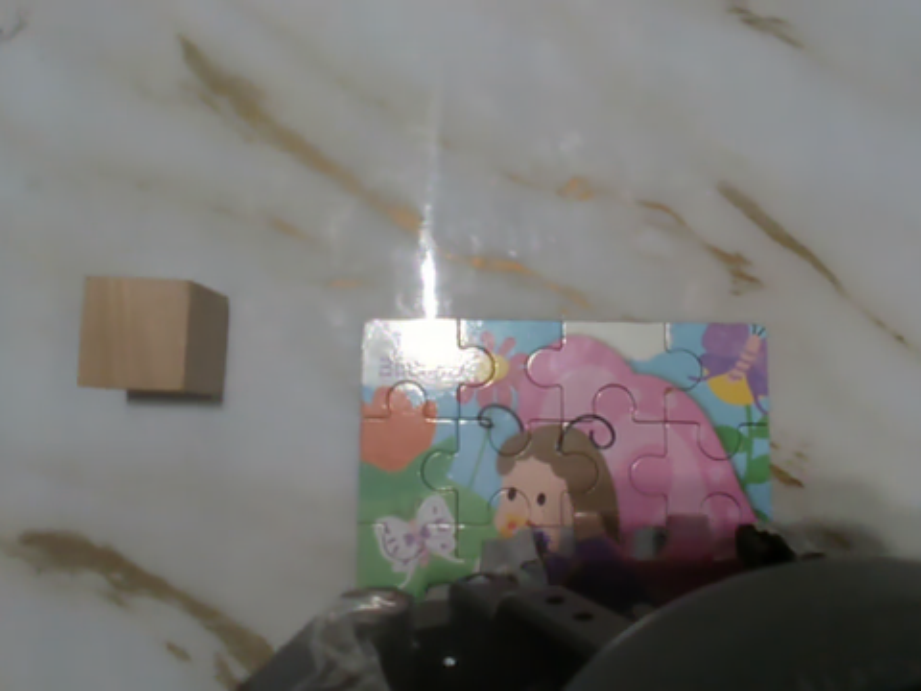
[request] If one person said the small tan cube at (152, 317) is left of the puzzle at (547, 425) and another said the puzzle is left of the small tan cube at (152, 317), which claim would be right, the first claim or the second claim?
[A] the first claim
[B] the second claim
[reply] [A]
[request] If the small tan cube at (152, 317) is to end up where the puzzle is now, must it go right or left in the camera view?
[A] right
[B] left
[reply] [A]
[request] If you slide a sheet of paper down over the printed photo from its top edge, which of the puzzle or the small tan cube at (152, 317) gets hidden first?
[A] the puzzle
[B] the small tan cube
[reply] [B]
